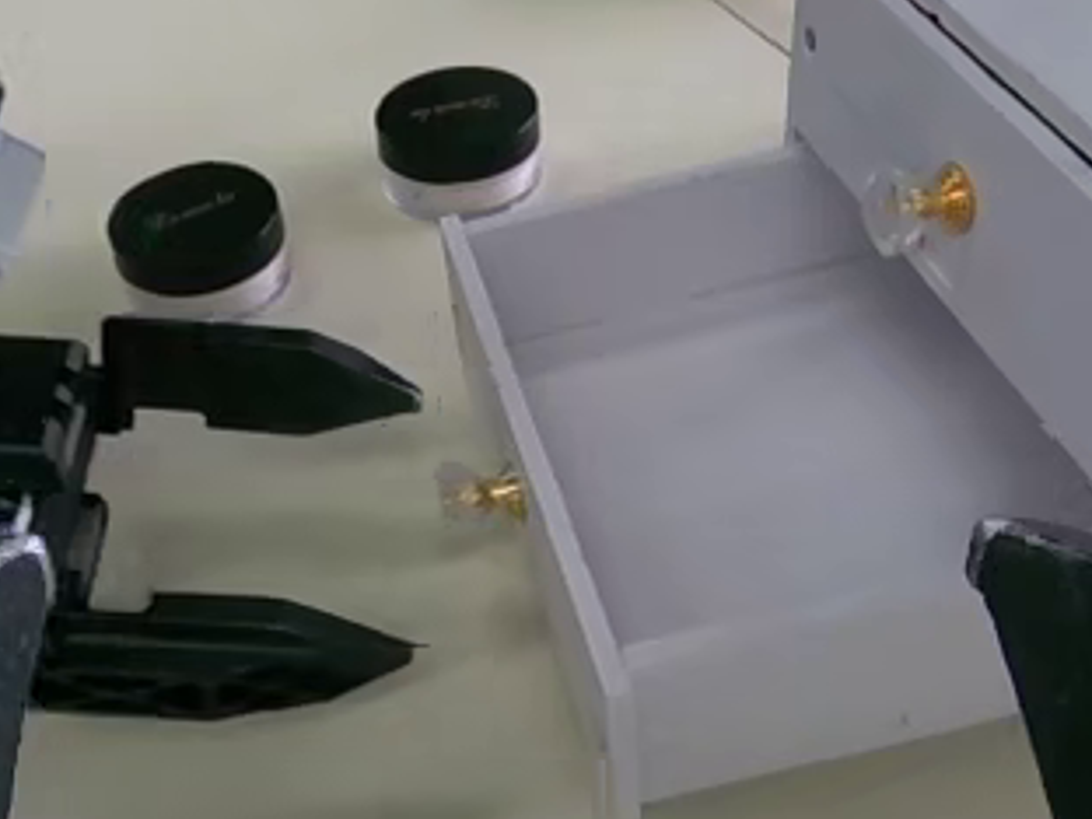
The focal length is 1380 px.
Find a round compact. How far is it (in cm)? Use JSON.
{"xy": [456, 131], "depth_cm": 43.4}
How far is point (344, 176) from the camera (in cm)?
46.4
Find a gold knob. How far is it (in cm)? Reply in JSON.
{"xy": [946, 201], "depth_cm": 26.4}
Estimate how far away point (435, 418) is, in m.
0.369
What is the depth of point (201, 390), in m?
0.339
